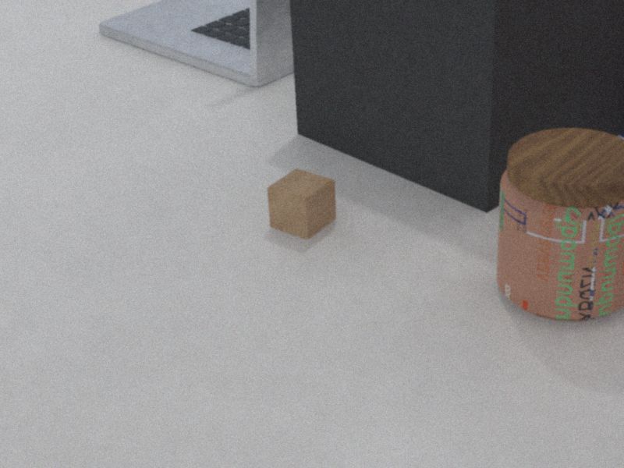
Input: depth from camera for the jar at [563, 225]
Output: 64.0cm
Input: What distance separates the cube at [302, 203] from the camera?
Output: 76.3cm
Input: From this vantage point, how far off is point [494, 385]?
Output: 63.1cm
